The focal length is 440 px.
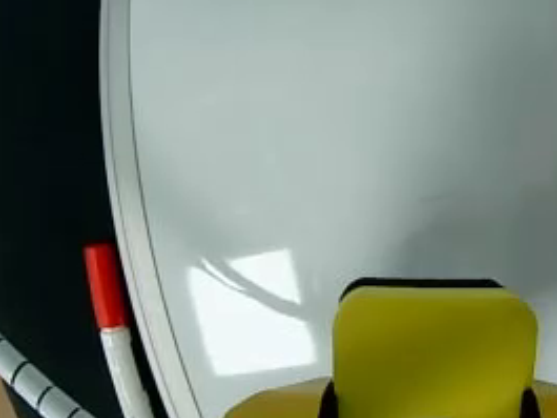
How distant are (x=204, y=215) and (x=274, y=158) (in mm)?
38

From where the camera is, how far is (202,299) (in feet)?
0.608

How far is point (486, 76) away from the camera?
0.157 meters

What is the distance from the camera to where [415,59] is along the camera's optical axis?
0.536 ft

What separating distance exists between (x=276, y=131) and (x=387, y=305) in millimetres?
99

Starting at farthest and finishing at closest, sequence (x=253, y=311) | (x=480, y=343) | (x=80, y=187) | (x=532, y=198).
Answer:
(x=80, y=187) > (x=253, y=311) > (x=532, y=198) > (x=480, y=343)

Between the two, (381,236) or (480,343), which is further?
(381,236)

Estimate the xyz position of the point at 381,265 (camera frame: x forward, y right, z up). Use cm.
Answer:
(16.8, 3.9, -2.2)

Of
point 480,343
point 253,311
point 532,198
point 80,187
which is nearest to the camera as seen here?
point 480,343

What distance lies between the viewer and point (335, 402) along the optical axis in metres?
0.099

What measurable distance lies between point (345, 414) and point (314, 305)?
0.257ft

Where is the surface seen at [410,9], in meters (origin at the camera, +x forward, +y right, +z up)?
(0.164, 0.050, 0.083)

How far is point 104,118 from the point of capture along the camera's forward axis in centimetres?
19.7

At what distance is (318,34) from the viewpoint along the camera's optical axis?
0.566 ft

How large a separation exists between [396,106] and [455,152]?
3.0 cm

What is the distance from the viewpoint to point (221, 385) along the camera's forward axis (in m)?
0.185

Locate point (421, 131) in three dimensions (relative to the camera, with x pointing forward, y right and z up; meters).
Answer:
(0.163, 0.055, 0.030)

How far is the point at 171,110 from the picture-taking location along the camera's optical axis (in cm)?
18.8

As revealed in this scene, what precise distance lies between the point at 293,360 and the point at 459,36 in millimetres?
150

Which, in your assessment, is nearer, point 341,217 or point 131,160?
point 341,217

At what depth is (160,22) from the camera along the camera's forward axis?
0.623ft

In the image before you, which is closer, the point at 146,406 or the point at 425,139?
the point at 425,139

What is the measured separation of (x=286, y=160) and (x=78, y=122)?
0.111 m
